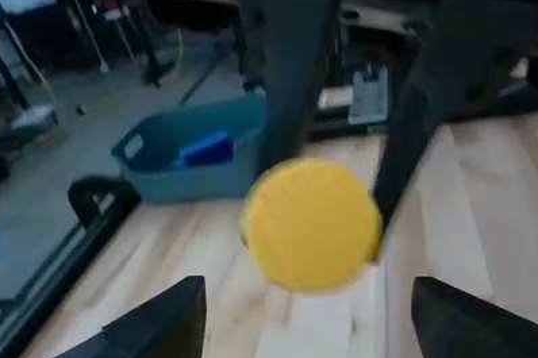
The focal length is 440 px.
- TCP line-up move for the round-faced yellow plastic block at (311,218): Left by 0.2 cm, up by 2.3 cm.
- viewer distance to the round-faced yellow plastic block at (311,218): 9.5 cm.
